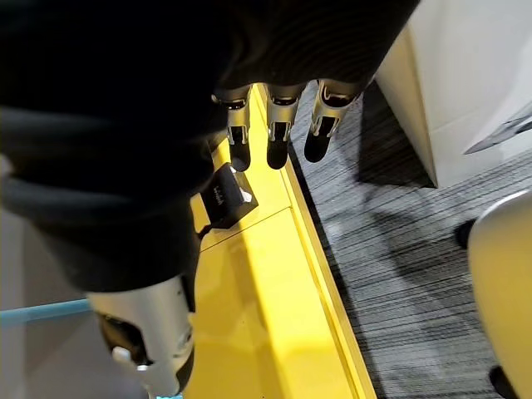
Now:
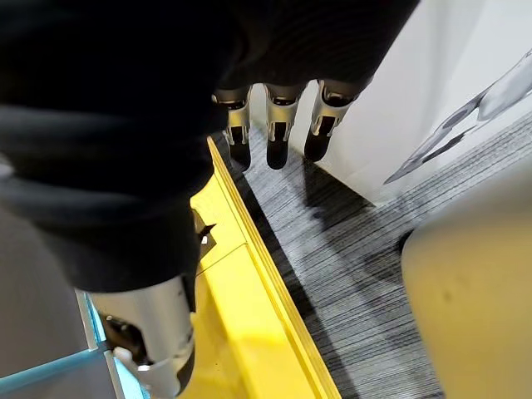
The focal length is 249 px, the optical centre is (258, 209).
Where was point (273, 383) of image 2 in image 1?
[301, 348]
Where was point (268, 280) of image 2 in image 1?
[309, 247]
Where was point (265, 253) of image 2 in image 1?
[309, 221]
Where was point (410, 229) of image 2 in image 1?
[473, 216]
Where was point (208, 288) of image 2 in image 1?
[244, 248]
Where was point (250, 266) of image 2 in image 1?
[292, 230]
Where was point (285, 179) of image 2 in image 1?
[337, 151]
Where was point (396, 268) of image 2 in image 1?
[449, 257]
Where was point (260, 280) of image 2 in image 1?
[301, 246]
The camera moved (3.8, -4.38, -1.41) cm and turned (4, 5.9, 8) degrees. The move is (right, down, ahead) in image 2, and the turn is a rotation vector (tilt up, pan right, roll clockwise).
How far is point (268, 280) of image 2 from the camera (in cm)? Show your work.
Same point in image 1: (309, 247)
Lens distortion: small
With the camera's turn undone = (309, 247) rotated by (-4, -5.9, -8) degrees = (289, 258)
Parallax in y = 258 - 280 = -22 px
Pixels from centre = 258 - 209 = 49 px
Depth = (focal length × move down - pixels from centre × move ahead) / parallax = (249 × (-4.38) - 49 × (-1.41)) / (-22) = (-1090.62 - (-69.09)) / (-22) = -1021.53 / (-22) = 46.4 cm
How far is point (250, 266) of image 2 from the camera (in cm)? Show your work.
Same point in image 1: (292, 230)
Lens distortion: small
With the camera's turn undone = (292, 230) rotated by (-4, -5.9, -8) degrees = (270, 244)
Parallax in y = 244 - 266 = -22 px
Pixels from centre = 244 - 209 = 35 px
Depth = (focal length × move down - pixels from centre × move ahead) / parallax = (249 × (-4.38) - 35 × (-1.41)) / (-22) = (-1090.62 - (-49.35)) / (-22) = -1041.27 / (-22) = 47.3 cm
